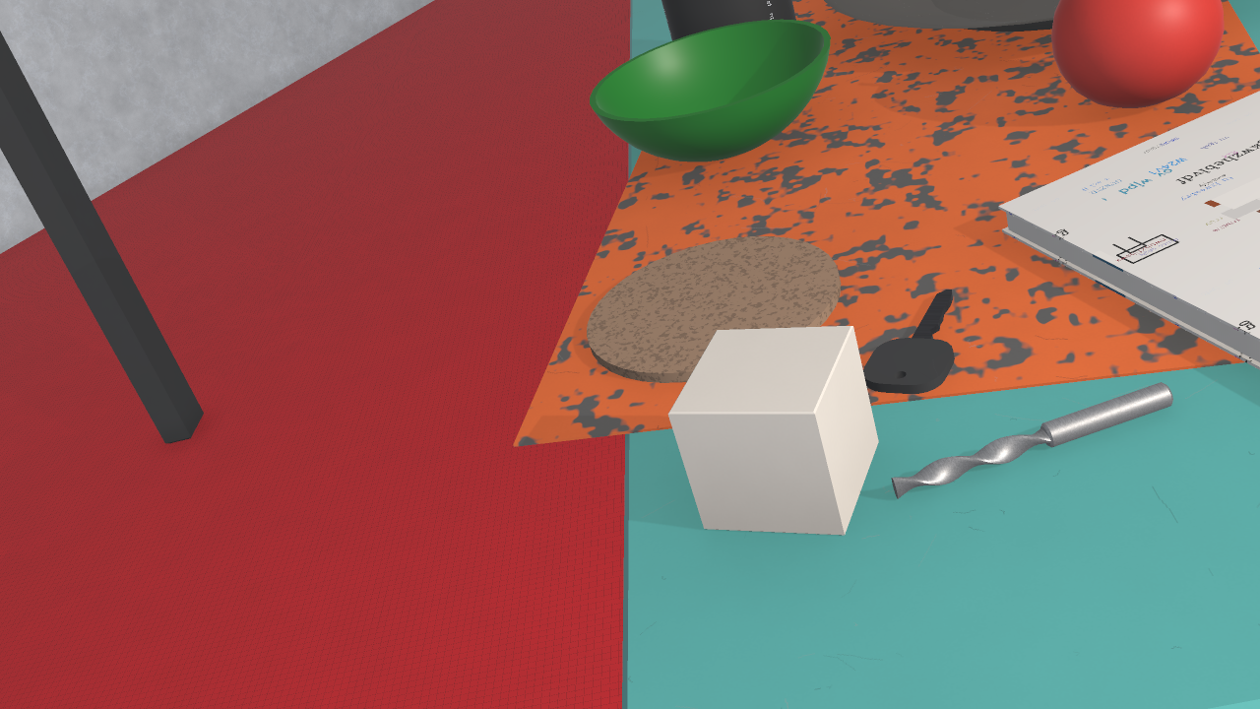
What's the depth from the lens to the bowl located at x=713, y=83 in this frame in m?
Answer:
0.650
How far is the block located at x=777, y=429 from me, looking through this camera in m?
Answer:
0.341
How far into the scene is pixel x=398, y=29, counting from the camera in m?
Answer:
3.837
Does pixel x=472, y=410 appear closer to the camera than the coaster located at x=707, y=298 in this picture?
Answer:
No.
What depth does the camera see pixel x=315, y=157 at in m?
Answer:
2.997
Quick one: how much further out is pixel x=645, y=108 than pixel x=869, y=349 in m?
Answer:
0.211
